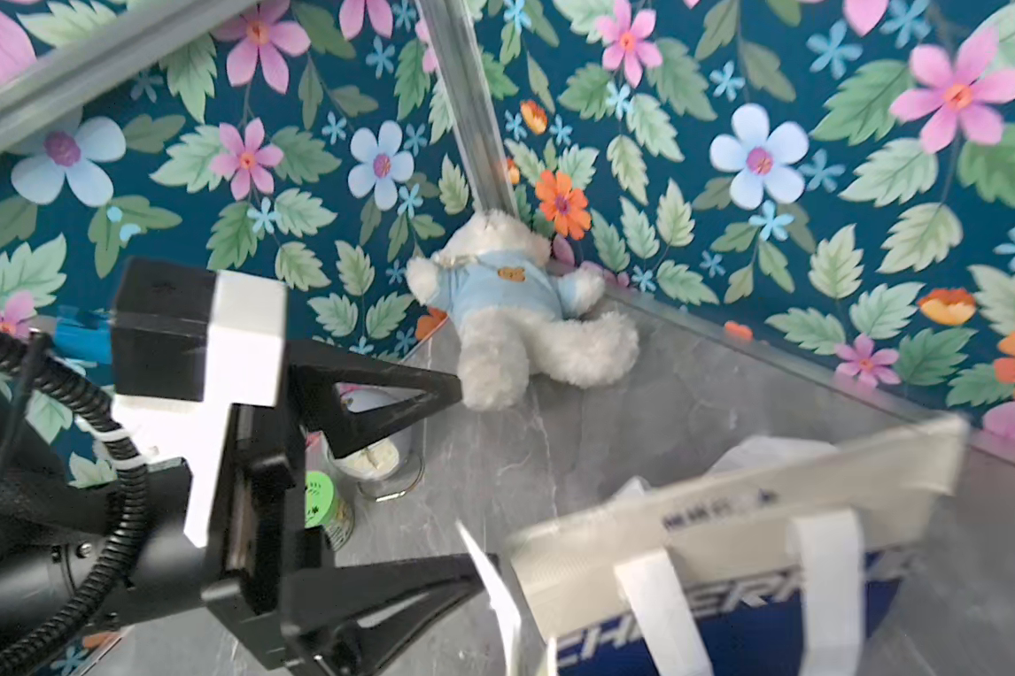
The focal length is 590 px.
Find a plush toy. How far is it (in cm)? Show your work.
Pixel: (489, 282)
Endpoints: (478, 213), (556, 379)
Size in pixels = sqrt((556 - 478)^2 + (379 - 213)^2) = 183 px
Actual size ≈ 20.4 cm
Distance from the camera = focal length * actual size / size in pixels = 590 * 20.4 / 183 = 65.8 cm
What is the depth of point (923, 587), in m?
0.457
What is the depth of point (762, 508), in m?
0.237
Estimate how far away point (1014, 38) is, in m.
0.337
